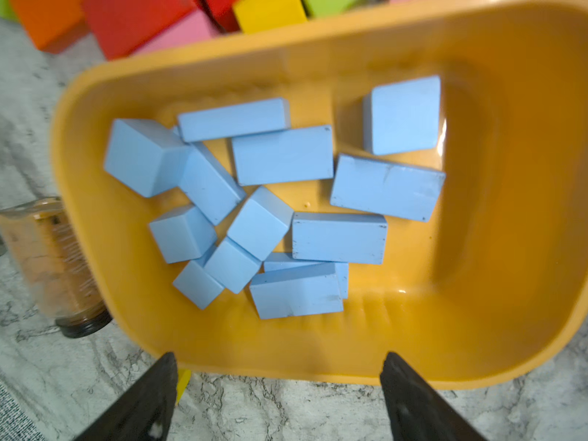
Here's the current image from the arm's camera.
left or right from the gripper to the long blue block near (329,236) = right
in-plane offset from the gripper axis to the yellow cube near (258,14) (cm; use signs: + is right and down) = [-1, -12]
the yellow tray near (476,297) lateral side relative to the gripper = right
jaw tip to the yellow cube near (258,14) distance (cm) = 14
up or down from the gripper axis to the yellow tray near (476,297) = down
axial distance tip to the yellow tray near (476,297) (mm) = 57
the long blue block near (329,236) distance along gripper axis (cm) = 8
